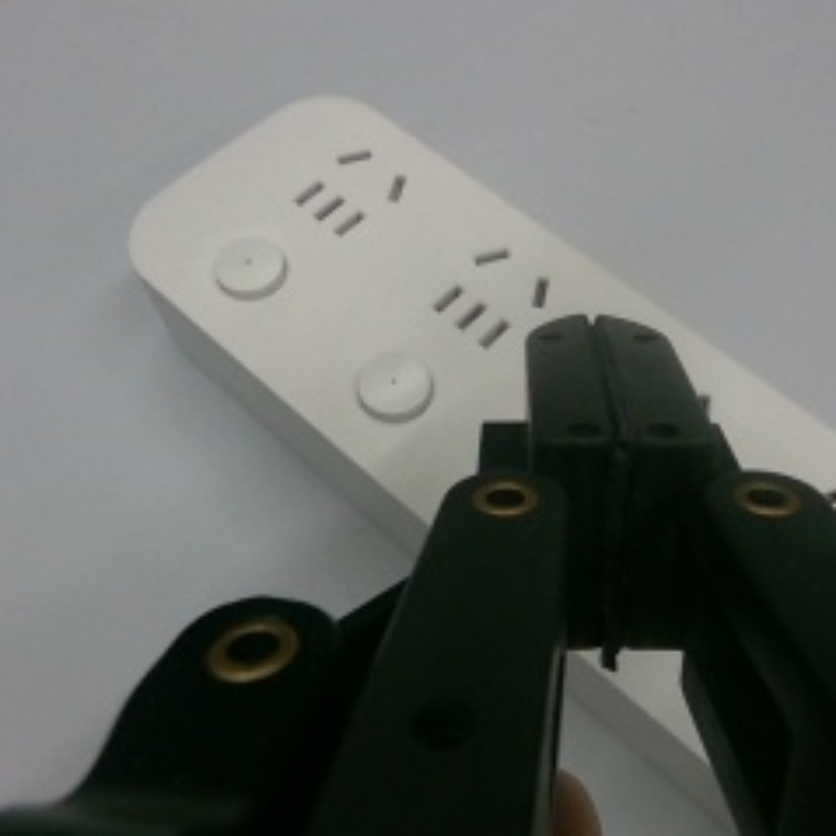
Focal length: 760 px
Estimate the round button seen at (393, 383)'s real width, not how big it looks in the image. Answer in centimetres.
Somewhere near 1.4 centimetres.
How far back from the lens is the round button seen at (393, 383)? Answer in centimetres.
Its depth is about 14.7 centimetres.
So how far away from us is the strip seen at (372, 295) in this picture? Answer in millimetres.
Its depth is about 157 millimetres.
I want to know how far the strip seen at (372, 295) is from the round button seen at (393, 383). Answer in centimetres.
Close to 2.2 centimetres.
